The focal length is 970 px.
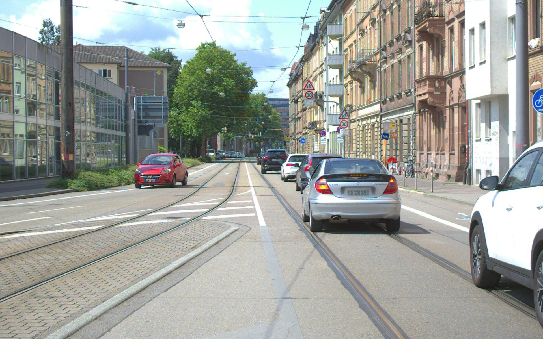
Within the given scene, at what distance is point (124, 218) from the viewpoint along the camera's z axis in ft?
72.6

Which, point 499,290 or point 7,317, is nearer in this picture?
point 7,317

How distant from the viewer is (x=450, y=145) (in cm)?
4620

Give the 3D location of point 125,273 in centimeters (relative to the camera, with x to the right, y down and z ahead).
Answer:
(-181, 135, 1222)

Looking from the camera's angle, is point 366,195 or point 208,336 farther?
point 366,195

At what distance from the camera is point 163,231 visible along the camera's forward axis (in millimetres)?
18443

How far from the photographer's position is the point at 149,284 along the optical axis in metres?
11.1

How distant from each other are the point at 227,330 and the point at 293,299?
1.61 metres

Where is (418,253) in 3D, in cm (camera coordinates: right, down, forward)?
(226, 133, 1473)

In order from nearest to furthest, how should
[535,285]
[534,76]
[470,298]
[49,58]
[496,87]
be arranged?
[535,285]
[470,298]
[534,76]
[496,87]
[49,58]

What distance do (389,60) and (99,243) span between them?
174 ft

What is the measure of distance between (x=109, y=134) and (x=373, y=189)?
5564 cm

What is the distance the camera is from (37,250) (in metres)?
15.1

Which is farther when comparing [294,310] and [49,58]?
[49,58]

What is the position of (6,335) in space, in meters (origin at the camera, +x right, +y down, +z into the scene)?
(-2.21, 1.42, 8.16)

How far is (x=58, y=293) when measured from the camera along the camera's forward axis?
34.6 ft

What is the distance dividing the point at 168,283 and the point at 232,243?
15.9 feet

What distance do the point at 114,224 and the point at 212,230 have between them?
2.63 meters

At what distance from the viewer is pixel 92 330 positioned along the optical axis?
8248mm

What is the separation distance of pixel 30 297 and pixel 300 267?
3.98 meters

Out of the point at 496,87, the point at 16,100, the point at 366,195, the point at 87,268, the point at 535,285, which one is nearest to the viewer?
the point at 535,285

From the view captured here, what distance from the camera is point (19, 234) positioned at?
1834cm

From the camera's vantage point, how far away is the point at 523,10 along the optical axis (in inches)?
1318
